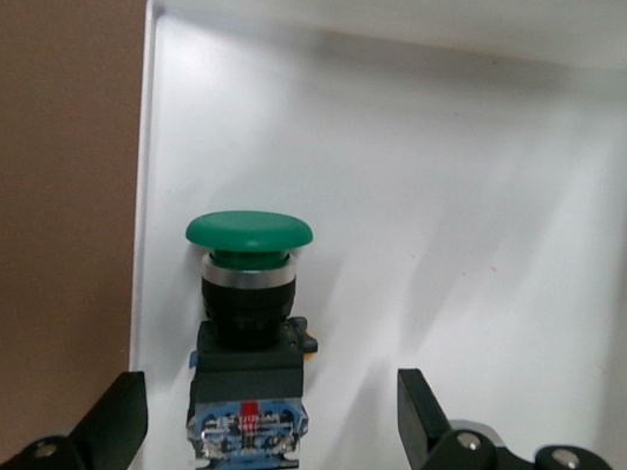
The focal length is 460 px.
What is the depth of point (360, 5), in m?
0.160
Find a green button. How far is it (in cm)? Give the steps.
Location: (245, 239)
Endpoints: (188, 239), (312, 239)
Span in pixels = 312 − 188 = 124 px
Physical span ≈ 3.6 cm
Distance from the camera = focal length × physical span / span in pixels = 460 × 3.6 / 124 = 13.4 cm
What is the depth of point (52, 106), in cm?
21.6
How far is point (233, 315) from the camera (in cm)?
13.0
